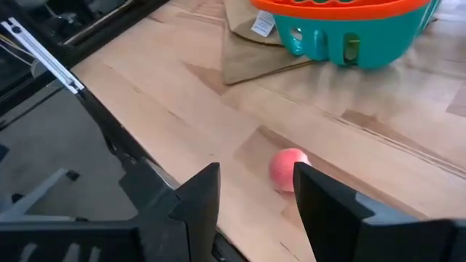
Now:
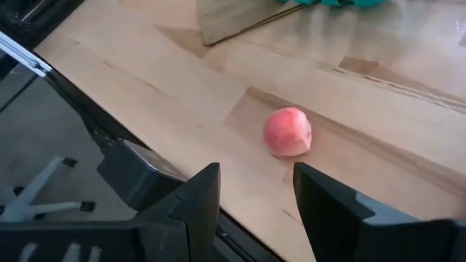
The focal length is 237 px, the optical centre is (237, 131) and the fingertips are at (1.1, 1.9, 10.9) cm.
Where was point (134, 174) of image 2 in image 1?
[152, 190]
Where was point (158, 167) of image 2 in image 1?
[174, 187]
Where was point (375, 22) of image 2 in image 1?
[376, 83]
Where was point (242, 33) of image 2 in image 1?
[259, 77]
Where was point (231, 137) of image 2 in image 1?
[239, 169]
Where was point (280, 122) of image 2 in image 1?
[284, 160]
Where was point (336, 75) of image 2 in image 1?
[337, 124]
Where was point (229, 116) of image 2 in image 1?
[239, 150]
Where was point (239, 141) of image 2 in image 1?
[246, 173]
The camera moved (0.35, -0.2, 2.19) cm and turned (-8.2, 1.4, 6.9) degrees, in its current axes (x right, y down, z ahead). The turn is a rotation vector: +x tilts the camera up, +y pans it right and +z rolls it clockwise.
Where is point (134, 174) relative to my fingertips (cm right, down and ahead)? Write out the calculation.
Same point in image 1: (152, 190)
Lens distortion: small
With the camera's turn undone = (152, 190) rotated by (8.2, -1.4, -6.9) degrees = (153, 165)
Shift in x = 153 - 134 = 19 px
Pixels from centre = 153 - 237 = -84 px
Depth = (focal length * move right - pixels from centre * move ahead) / shift = (237 * 0.35 - (-84) * 2.19) / 19 = (82.95 - (-183.96)) / 19 = 266.91 / 19 = 14.0 cm
Right of the camera = (x - centre x) * depth / focal length = (134 - 237) * 14.0 / 237 = -6.1 cm
Down from the camera = (y - centre y) * depth / focal length = (174 - 131) * 14.0 / 237 = 2.5 cm
From the fingertips = (right, down, depth) - fingertips = (-6.1, 2.5, 14.0) - (1.1, 1.9, 10.9) = (-7.2, 0.6, 3.1) cm
Between the fingers? no
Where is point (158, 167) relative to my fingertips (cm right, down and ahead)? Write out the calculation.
Same point in image 1: (174, 187)
Lens distortion: small
With the camera's turn undone = (174, 187) rotated by (8.2, -1.4, -6.9) degrees = (174, 160)
Shift in x = 174 - 158 = 16 px
Pixels from centre = 174 - 237 = -63 px
Depth = (focal length * move right - pixels from centre * move ahead) / shift = (237 * 0.35 - (-63) * 2.19) / 16 = (82.95 - (-137.97)) / 16 = 220.92 / 16 = 13.8 cm
Right of the camera = (x - centre x) * depth / focal length = (158 - 237) * 13.8 / 237 = -4.6 cm
Down from the camera = (y - centre y) * depth / focal length = (167 - 131) * 13.8 / 237 = 2.1 cm
From the fingertips = (right, down, depth) - fingertips = (-4.6, 2.1, 13.8) - (1.1, 1.9, 10.9) = (-5.7, 0.2, 2.9) cm
Between the fingers? no
